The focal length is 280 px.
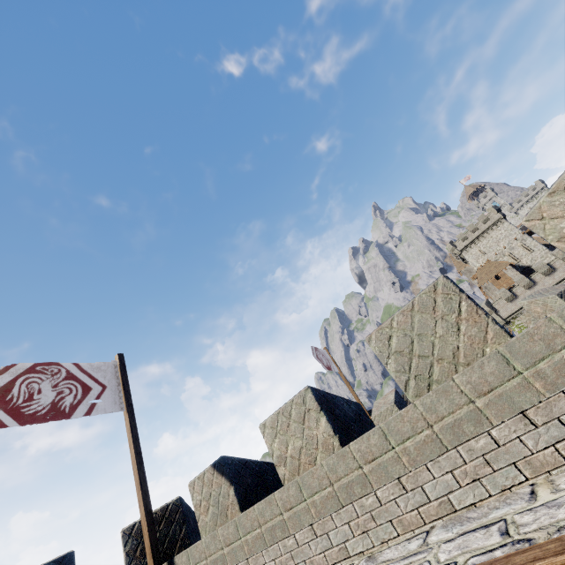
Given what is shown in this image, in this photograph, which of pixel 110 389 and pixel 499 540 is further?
pixel 110 389

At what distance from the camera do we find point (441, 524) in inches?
113

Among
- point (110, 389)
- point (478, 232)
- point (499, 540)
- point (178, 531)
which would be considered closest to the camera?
point (499, 540)

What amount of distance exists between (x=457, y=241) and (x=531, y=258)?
12.8 metres

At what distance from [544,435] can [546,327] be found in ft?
3.21

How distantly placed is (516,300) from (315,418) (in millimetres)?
53592

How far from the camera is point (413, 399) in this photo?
3.51m

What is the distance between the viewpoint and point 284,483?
14.7 ft

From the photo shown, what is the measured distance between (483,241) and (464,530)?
69.7 meters

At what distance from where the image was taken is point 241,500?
5.07 meters

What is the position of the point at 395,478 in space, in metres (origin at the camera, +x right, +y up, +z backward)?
(1.30, -2.27, -3.26)

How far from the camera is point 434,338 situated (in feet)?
11.4

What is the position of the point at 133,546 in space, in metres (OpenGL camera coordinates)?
(-3.23, -5.71, -6.12)

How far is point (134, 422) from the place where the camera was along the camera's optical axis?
6.87 metres

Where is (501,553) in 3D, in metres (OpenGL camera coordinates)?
(1.49, -1.84, -1.92)

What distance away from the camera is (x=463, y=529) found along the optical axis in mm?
2531

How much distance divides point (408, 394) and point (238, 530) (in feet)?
11.8

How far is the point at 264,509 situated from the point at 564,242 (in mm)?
5301

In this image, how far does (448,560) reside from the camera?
222cm

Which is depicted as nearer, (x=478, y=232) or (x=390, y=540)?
(x=390, y=540)

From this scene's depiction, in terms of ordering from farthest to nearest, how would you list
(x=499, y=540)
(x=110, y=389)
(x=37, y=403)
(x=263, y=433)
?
(x=110, y=389)
(x=37, y=403)
(x=263, y=433)
(x=499, y=540)

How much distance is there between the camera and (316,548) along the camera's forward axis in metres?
3.71

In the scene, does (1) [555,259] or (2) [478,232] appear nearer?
(1) [555,259]
